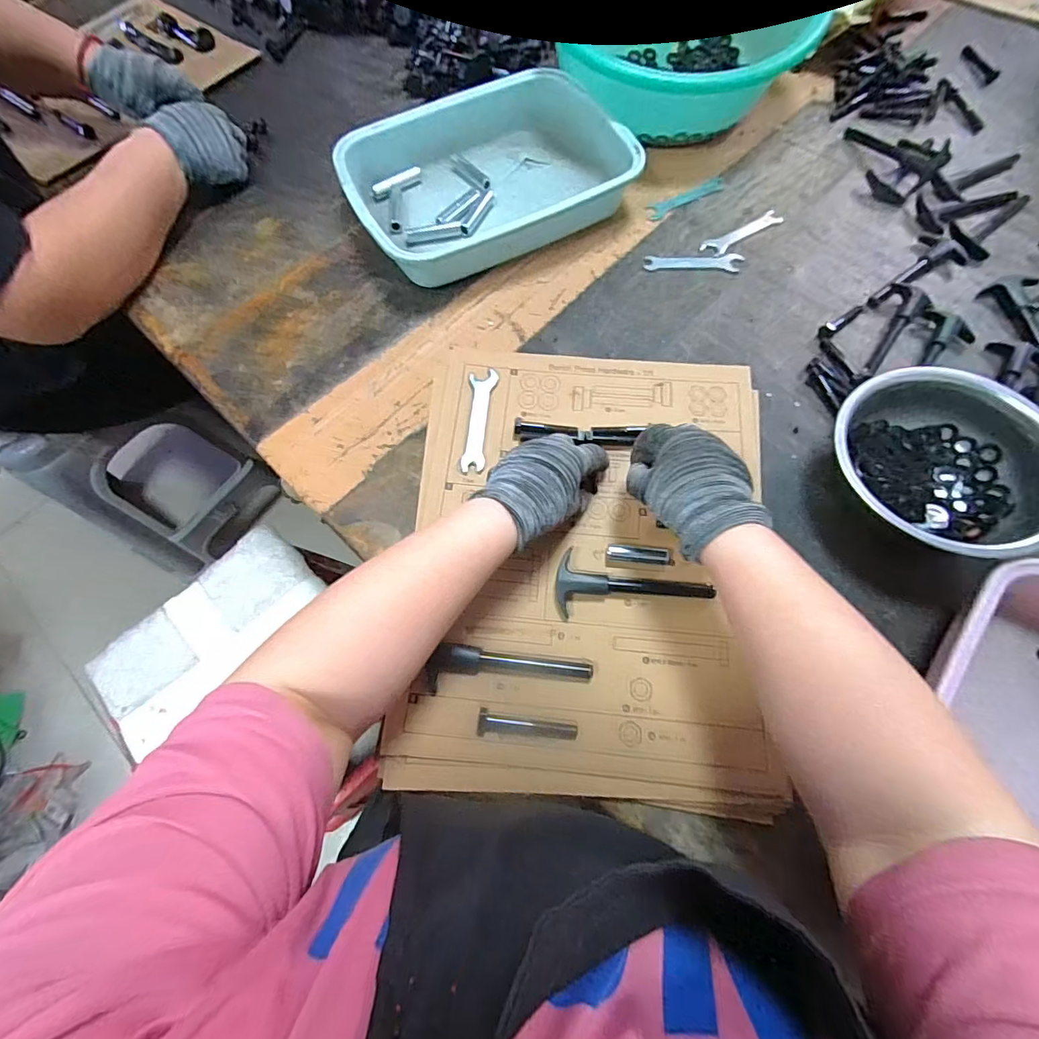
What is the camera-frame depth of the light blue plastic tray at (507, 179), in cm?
56.8
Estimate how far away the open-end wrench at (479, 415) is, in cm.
45.9
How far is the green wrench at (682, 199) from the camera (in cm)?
58.7
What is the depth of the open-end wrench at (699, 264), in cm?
54.7
